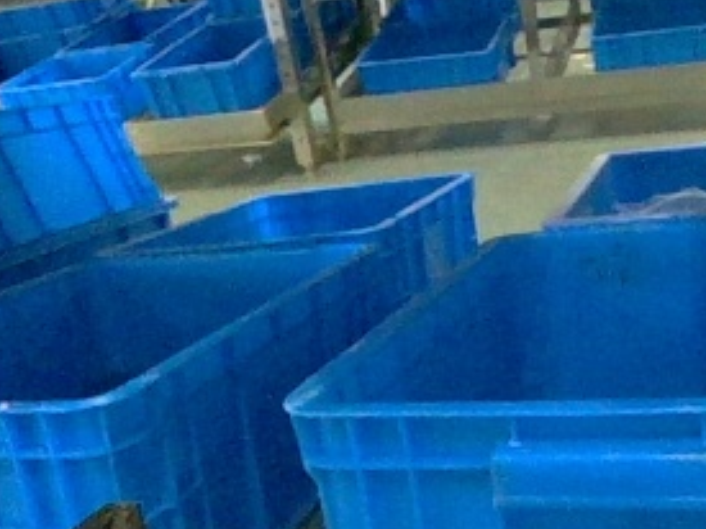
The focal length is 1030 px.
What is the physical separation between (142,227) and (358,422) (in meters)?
0.994

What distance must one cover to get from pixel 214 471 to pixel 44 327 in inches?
15.37

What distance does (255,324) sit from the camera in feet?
2.355

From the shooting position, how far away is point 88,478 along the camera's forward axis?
0.577m

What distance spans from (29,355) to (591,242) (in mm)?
514

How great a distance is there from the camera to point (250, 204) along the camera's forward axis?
1.410m

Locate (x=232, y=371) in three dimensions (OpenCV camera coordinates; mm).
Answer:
(-77, 70, 682)

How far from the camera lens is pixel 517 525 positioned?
468 mm

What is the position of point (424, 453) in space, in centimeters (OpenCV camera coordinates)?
(3.4, 8.9, 47.5)

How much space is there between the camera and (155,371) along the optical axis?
2.015ft

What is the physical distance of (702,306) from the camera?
817 millimetres

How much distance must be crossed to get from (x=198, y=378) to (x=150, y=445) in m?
0.062

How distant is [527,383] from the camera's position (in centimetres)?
87.5

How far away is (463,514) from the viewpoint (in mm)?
476

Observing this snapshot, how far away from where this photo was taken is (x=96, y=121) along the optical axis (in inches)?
56.04

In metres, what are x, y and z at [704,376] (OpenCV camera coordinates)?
(0.294, 0.093, 0.827)
